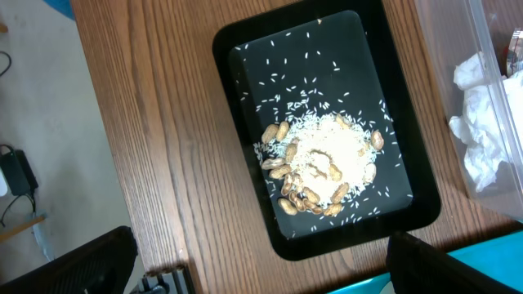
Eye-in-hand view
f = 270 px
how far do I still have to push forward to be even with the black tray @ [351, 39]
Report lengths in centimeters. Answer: Roughly 27.0 centimeters.
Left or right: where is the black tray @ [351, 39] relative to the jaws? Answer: I'd say right.
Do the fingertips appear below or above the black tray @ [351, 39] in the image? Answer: The fingertips appear below the black tray @ [351, 39] in the image.
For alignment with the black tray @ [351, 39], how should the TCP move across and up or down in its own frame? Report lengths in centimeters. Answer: Move the gripper 10.7 centimeters to the right and 4.9 centimeters up.
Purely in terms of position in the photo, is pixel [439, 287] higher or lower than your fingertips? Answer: In the photo, pixel [439, 287] appears lower than the fingertips.
